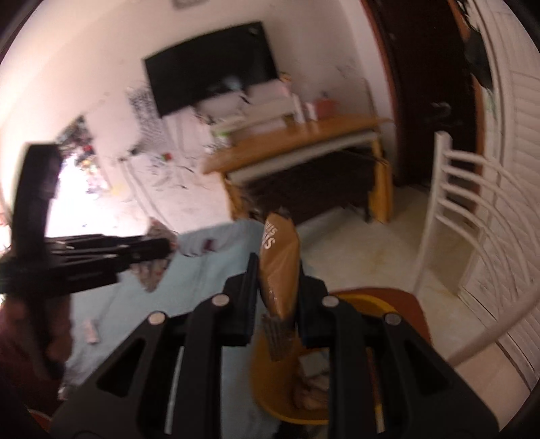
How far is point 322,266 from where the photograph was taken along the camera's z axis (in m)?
1.212

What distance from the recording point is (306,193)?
3.665 ft

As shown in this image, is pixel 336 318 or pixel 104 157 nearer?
pixel 336 318

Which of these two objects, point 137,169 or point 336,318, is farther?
point 137,169

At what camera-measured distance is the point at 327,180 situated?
44.68 inches

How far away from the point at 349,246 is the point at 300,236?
1.243 ft

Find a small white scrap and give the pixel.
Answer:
(91, 333)

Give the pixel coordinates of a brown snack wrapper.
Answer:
[280,270]

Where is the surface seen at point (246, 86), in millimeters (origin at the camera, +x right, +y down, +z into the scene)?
(-202, -939, 1334)

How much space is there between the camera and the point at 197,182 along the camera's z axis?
1595 mm

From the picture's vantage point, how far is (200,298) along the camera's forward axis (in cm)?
25.3

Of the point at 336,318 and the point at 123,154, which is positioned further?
the point at 123,154

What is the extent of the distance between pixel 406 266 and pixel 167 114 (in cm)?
188.9

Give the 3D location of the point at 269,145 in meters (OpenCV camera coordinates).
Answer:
(-0.019, -0.360, 1.080)

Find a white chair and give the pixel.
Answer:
(473, 236)

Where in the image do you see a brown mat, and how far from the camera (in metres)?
(412, 307), 0.429 metres

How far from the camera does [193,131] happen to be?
142.3 centimetres

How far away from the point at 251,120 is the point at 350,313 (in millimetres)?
1592

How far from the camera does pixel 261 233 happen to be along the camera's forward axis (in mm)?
409

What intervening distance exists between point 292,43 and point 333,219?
1.503 metres

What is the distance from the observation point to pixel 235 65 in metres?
1.234

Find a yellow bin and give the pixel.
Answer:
(267,368)
